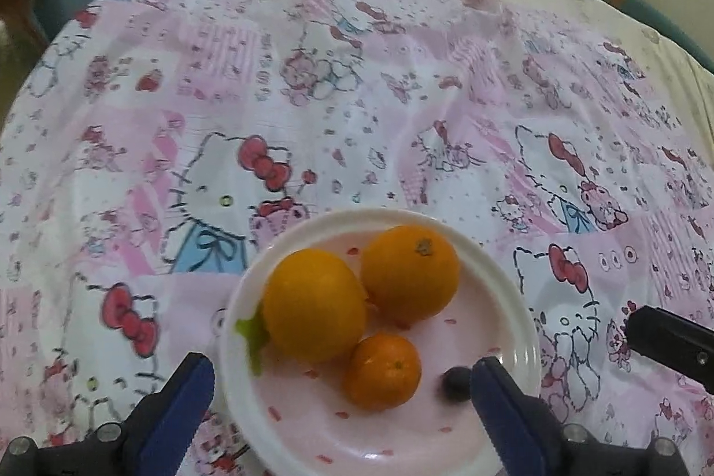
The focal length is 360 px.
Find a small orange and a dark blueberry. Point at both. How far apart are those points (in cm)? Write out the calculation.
Small orange: pixel (385, 368), depth ≈ 18.2 cm
Dark blueberry: pixel (455, 381), depth ≈ 20.3 cm
Gap across the image ≈ 5.0 cm
Depth gap = 20.3 - 18.2 = 2.1 cm
Total distance = √(gap across the image² + depth gap²) = √(5.0² + 2.1²) = 5.4 cm
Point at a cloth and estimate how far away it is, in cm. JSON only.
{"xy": [256, 86], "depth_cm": 32.1}
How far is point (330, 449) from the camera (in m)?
0.182
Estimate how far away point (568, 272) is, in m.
0.251
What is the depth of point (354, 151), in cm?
28.3
